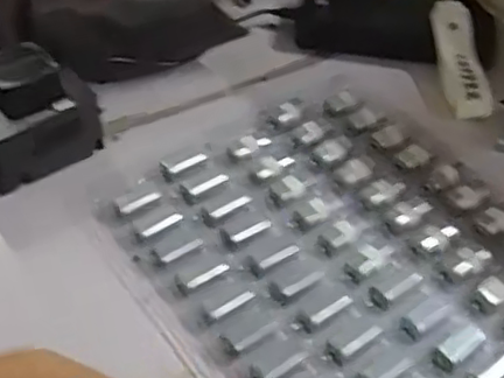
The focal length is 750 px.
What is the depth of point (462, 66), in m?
0.556
